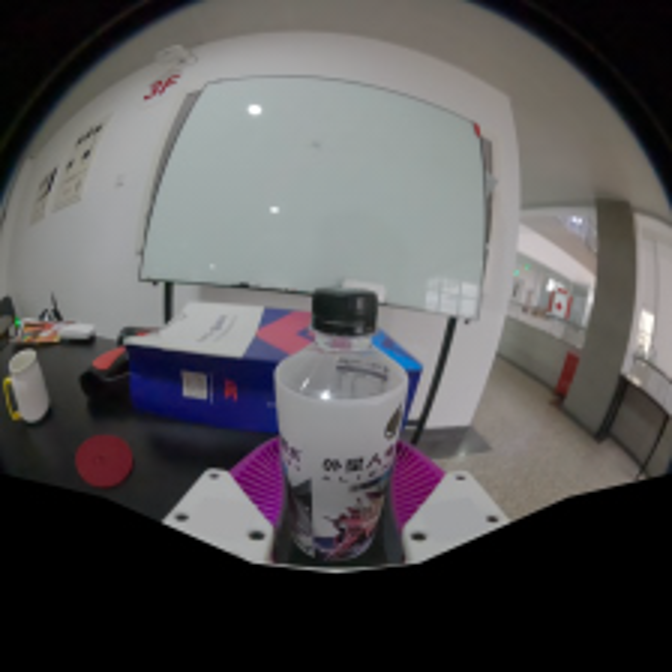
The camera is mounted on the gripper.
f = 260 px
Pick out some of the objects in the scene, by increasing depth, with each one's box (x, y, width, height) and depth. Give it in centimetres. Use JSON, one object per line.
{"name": "blue cardboard box", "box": [126, 303, 297, 129], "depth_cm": 30.0}
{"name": "whiteboard", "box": [141, 78, 345, 240], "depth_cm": 71.3}

